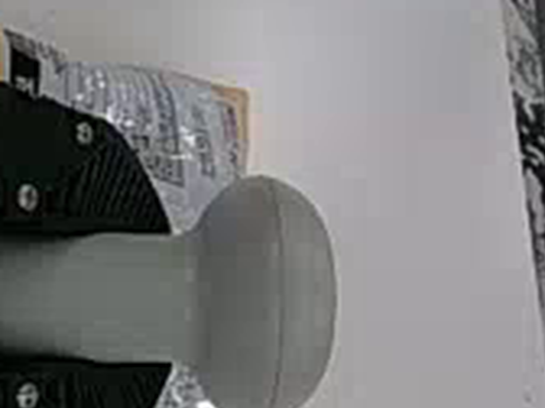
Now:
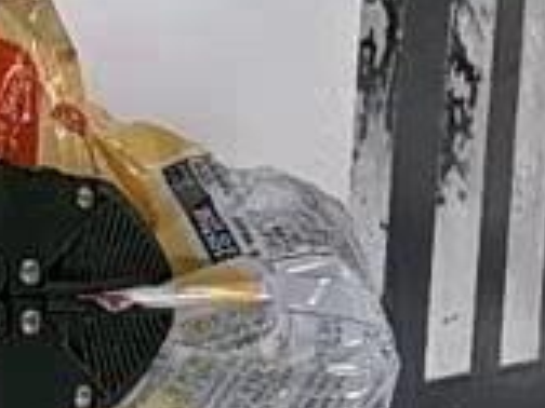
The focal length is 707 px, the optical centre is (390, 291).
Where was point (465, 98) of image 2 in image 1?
out of view
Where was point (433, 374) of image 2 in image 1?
out of view
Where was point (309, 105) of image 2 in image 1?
out of view
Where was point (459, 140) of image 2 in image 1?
out of view
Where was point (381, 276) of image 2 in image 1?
out of view
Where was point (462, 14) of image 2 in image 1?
out of view
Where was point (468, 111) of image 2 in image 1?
out of view
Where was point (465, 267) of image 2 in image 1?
out of view
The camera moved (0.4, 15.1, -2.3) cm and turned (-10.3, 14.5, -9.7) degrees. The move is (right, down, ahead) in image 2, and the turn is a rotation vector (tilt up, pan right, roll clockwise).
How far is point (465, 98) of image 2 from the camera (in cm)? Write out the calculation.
Same point in image 1: out of view, so can't triangulate
Estimated depth: about 260.0 cm
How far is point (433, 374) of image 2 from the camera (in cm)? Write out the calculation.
Same point in image 1: out of view, so can't triangulate
Estimated depth: about 252.5 cm
